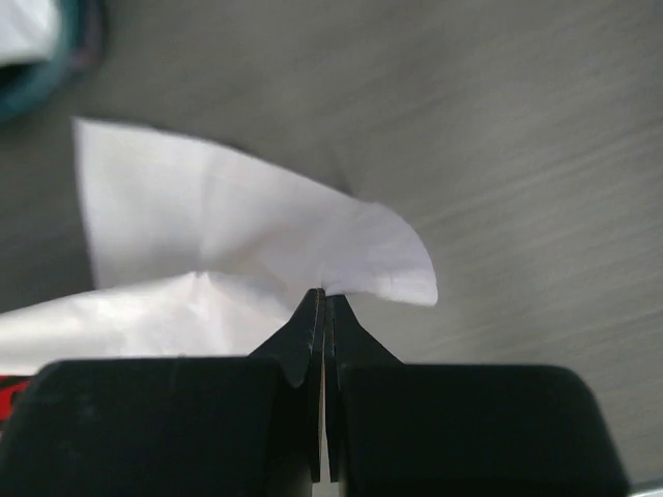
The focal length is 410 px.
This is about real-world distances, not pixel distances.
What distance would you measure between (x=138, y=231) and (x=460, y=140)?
0.29 meters

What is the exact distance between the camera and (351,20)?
12.24 inches

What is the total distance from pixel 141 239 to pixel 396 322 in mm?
244

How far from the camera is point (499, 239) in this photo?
1.099 ft

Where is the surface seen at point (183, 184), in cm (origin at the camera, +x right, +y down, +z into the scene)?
(-13.1, -5.5, 35.5)

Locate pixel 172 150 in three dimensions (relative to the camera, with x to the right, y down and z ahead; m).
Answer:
(-0.139, -0.084, 0.349)

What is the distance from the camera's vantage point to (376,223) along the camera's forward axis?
1.121 ft

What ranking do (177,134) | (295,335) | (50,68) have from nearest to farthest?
(295,335)
(50,68)
(177,134)

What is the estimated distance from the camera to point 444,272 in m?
0.35

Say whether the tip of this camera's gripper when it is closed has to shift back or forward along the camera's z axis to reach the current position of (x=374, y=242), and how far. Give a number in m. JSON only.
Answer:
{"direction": "forward", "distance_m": 0.193}

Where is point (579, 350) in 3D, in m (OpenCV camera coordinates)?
(0.214, 0.089, 0.348)

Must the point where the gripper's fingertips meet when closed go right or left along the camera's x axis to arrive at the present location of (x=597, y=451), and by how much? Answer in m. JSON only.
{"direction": "right", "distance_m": 0.022}

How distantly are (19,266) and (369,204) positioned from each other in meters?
0.34

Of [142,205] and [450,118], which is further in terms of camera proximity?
[142,205]

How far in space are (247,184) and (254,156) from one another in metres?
0.02

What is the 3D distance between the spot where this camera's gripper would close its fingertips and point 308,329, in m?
0.05

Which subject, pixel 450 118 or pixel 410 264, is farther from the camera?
pixel 410 264

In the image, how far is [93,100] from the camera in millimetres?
348

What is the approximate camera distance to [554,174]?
319 millimetres

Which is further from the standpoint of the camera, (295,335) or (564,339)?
(564,339)

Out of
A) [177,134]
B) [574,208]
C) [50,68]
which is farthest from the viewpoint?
[177,134]

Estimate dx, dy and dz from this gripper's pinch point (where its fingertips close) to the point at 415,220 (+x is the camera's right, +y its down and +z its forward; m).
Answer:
(0.072, -0.041, 0.189)

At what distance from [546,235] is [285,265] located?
0.22 m

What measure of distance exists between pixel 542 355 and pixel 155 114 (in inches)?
15.53

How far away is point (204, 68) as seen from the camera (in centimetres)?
33.1

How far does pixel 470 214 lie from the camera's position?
1.093 feet

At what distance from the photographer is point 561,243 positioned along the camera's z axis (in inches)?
12.99
